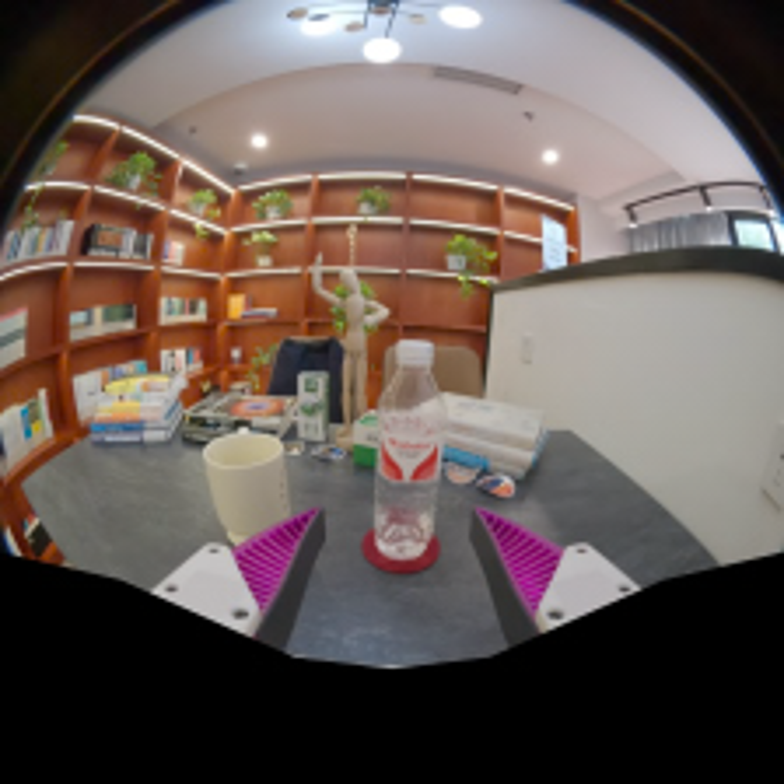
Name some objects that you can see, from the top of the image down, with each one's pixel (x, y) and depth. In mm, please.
- green potted plant: [372, 201]; 2118 mm
- green potted plant: [201, 201]; 1680 mm
- green potted plant: [271, 204]; 2065 mm
- green potted plant: [264, 239]; 2170 mm
- wooden bookshelf: [229, 274]; 2260 mm
- book: [236, 302]; 2349 mm
- wooden mannequin figure: [362, 313]; 524 mm
- dark office chair: [295, 355]; 1160 mm
- green potted plant: [260, 358]; 2419 mm
- white green box: [313, 386]; 559 mm
- clear plastic bottle: [411, 407]; 249 mm
- white green box: [365, 428]; 488 mm
- cream mug: [246, 474]; 252 mm
- red round coaster: [369, 544]; 315 mm

